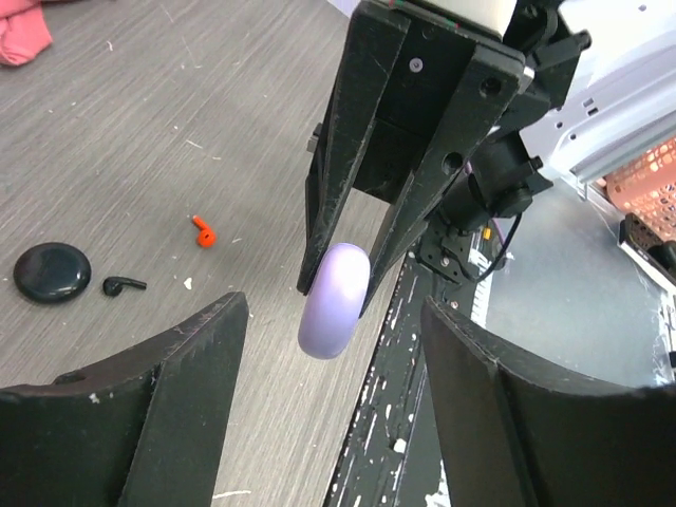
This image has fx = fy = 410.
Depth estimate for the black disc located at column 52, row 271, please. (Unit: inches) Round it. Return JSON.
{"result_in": 12}
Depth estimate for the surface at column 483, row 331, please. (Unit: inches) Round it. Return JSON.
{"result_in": 4}
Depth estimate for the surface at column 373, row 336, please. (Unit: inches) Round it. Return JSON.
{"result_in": 17}
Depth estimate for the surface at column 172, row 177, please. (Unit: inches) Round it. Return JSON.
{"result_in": 16}
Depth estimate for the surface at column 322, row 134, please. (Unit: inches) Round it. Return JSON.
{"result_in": 8}
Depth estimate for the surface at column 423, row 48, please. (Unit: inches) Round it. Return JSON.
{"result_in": 7}
